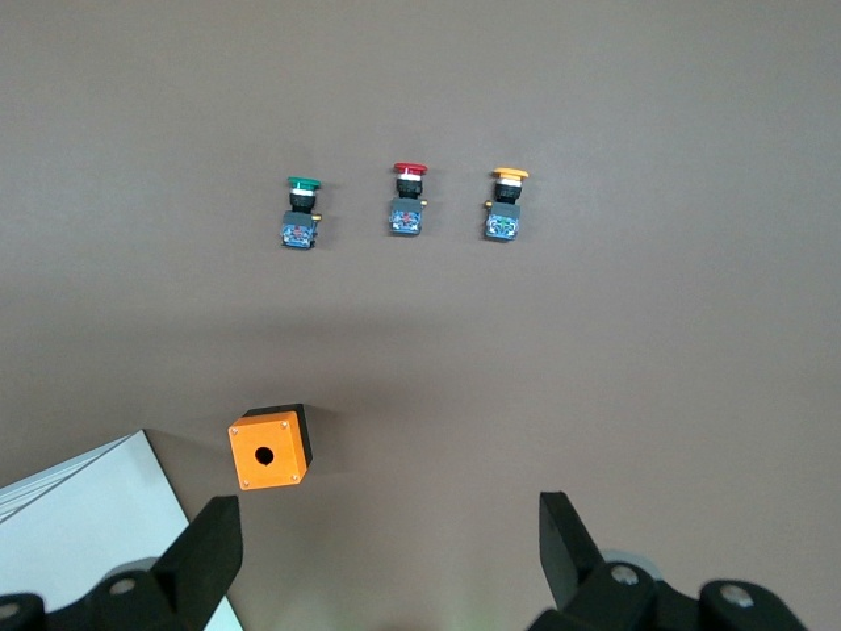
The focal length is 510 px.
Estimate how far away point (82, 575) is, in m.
0.479
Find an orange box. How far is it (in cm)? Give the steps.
Position in the image: (270, 439)
Opposite edges: (232, 452), (309, 441)
Size in pixels = √((309 − 232)² + (452 − 441)²) = 78 px
Real size ≈ 8.9 cm
Depth = focal length × real size ÷ size in pixels = 510 × 8.9 ÷ 78 = 58.2 cm
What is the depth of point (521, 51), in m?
0.569
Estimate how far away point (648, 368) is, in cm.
62.0
